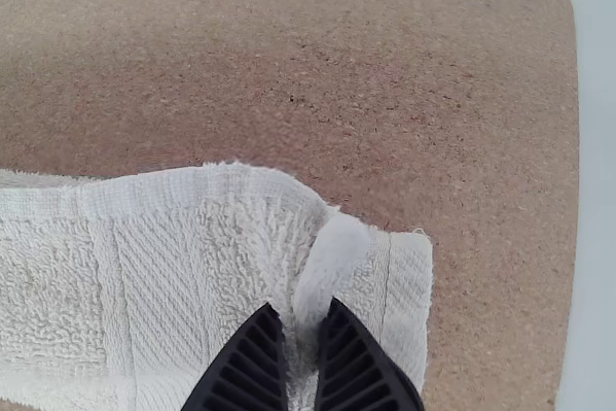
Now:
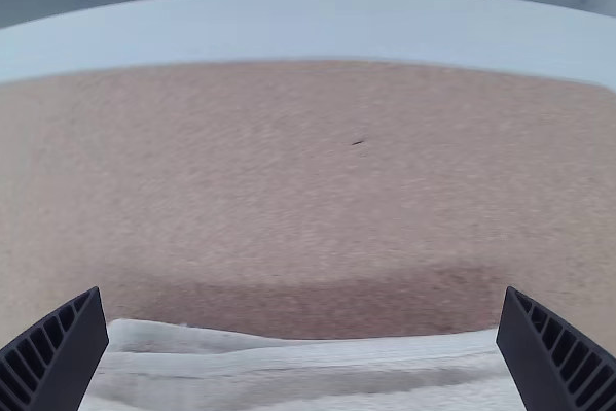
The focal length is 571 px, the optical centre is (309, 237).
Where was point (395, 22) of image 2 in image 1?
out of view
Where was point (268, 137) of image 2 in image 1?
out of view
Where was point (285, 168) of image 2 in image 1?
out of view
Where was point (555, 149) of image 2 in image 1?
out of view
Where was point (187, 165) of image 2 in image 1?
out of view
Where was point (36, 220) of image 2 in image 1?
out of view
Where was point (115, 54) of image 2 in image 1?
out of view
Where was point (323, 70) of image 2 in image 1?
out of view
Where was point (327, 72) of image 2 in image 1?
out of view
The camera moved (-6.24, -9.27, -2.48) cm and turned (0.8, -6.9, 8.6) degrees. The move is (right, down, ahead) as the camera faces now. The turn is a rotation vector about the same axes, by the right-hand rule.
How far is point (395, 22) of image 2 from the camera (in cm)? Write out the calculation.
Match in image 1: out of view, so can't triangulate
Estimated depth ≈ 28.8 cm
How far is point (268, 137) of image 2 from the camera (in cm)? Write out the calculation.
Match in image 1: out of view, so can't triangulate
Estimated depth ≈ 27.8 cm
